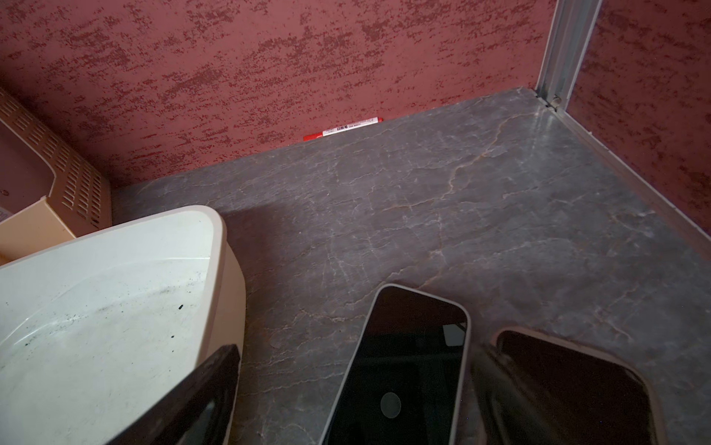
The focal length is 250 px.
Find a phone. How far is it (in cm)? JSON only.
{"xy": [398, 397], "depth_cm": 16.8}
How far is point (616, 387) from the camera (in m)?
0.146
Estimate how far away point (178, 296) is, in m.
0.284
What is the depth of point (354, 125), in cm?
43.7
